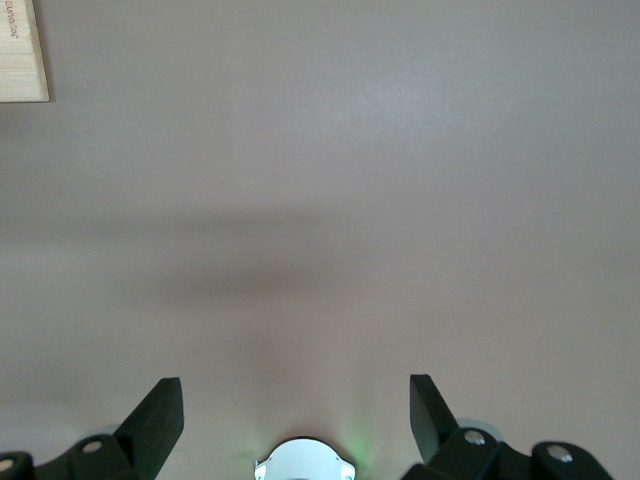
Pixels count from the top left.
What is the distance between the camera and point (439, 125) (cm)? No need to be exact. It's 58 centimeters away.
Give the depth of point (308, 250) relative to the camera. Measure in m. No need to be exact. The camera is 0.63 meters from point (308, 250).
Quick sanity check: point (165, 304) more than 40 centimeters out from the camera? Yes.
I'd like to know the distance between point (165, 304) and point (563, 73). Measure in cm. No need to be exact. They're about 72 centimeters apart.
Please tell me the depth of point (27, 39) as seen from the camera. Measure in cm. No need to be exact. That's 56 centimeters.
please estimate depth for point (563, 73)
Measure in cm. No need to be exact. 56 centimeters or so.
